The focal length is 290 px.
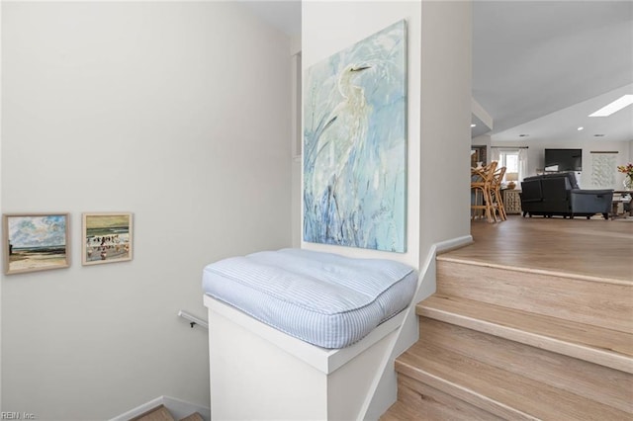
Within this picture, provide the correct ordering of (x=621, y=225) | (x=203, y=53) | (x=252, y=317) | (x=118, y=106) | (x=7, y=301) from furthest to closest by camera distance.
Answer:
(x=621, y=225), (x=203, y=53), (x=118, y=106), (x=7, y=301), (x=252, y=317)

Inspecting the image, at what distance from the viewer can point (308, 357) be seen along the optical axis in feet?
2.96

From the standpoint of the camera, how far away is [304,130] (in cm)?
180

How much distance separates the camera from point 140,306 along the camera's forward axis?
2010 mm

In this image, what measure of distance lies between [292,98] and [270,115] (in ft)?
1.22

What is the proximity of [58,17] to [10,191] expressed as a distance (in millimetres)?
1031

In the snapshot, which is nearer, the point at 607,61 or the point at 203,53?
the point at 203,53

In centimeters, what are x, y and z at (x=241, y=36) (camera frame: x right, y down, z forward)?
(-66, -154, 257)

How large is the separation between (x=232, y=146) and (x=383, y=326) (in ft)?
6.49

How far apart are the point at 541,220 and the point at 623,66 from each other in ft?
7.81

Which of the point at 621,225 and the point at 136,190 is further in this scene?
the point at 621,225

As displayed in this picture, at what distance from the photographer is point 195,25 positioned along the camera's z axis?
2.26m

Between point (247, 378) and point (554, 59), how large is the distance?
4.73 meters

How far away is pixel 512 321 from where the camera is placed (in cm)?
106

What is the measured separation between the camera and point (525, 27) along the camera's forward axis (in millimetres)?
2824

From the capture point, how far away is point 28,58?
1577 millimetres

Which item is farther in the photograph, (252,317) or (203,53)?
(203,53)

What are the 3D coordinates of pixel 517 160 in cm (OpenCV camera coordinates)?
(662, -164, 956)

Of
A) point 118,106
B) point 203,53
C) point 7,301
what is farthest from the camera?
point 203,53

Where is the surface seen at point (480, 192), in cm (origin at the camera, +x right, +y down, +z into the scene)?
(373, -42, 663)

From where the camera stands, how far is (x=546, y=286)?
111 centimetres

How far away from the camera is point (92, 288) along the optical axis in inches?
71.2

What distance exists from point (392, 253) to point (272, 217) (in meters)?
1.66
